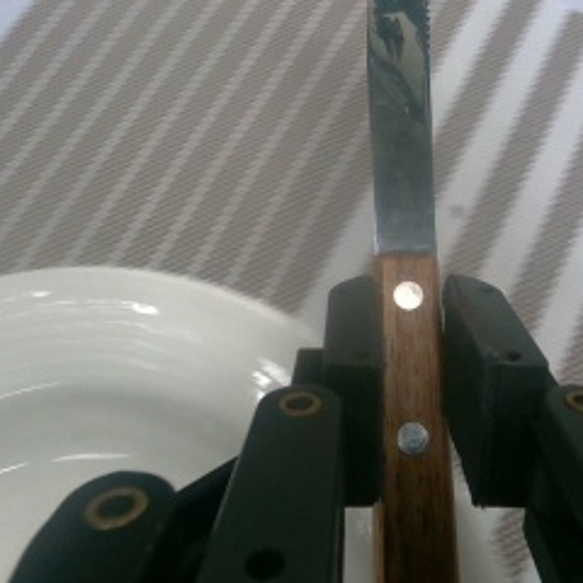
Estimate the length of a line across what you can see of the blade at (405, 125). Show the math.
Physical size ≈ 1.1 cm
Endpoints: (372, 127), (428, 125)
Apparent size = √((428 − 372)² + (127 − 125)²) = 56 px
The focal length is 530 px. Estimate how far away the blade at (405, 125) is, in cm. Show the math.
Depth = focal length × physical size ÷ apparent size = 530 × 1.1 ÷ 56 = 10.4 cm
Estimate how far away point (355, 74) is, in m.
0.19
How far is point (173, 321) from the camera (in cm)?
13.0
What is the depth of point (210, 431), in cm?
13.2
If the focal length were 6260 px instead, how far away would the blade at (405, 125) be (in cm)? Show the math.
Depth = focal length × physical size ÷ apparent size = 6260 × 1.1 ÷ 56 = 123.0 cm
